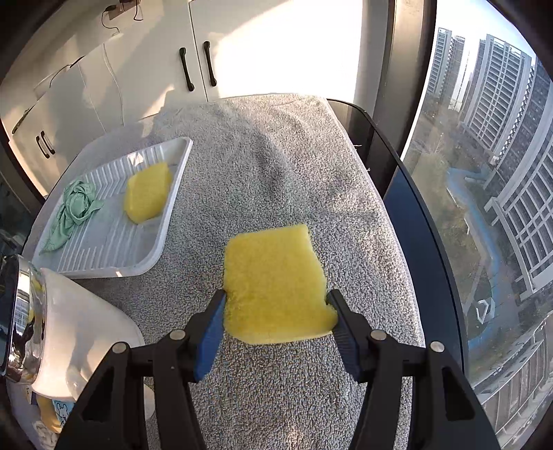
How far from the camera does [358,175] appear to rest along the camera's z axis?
0.737ft

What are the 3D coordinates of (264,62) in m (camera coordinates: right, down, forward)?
(-0.031, -0.428, 0.376)

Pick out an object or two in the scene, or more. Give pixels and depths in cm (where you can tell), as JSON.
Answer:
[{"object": "small yellow sponge", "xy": [149, 197], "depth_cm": 19.6}, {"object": "chrome lid", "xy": [27, 323]}, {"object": "crumpled green cloth", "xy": [74, 204]}, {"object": "flat yellow sponge", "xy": [277, 284], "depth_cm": 10.9}]

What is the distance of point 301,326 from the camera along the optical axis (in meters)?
0.096

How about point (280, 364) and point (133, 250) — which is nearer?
point (280, 364)

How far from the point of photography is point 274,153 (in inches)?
9.67

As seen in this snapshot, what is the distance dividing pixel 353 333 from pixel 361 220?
136 millimetres

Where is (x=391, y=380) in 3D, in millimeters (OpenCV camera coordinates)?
(36, 44, 50)

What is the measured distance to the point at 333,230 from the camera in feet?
0.606

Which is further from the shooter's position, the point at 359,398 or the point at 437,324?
the point at 437,324

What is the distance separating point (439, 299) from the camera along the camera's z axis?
0.148m

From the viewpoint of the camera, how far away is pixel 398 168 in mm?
248

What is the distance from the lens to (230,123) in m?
0.311

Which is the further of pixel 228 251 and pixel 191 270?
pixel 191 270

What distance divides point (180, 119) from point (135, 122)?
184 mm

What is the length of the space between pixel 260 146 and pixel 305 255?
7.79 inches

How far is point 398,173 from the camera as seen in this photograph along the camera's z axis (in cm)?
24.2

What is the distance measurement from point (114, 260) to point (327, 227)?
220 millimetres
